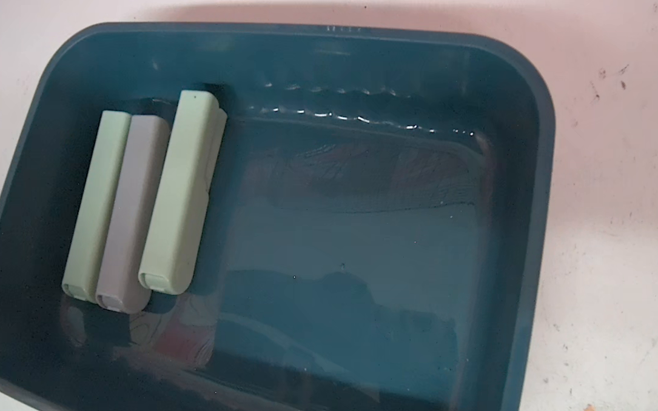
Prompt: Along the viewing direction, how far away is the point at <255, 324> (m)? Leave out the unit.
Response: 0.290

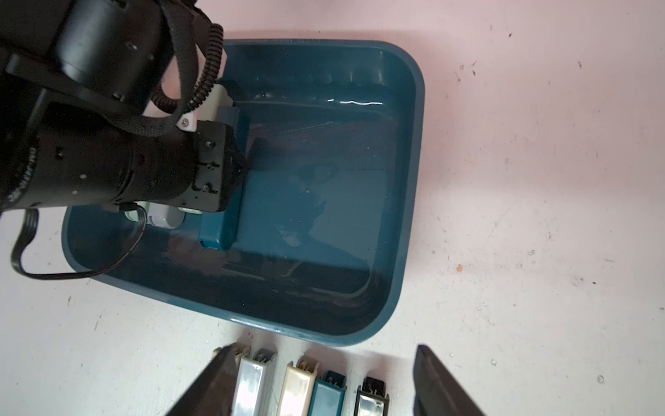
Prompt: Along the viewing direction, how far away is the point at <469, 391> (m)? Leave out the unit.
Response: 0.262

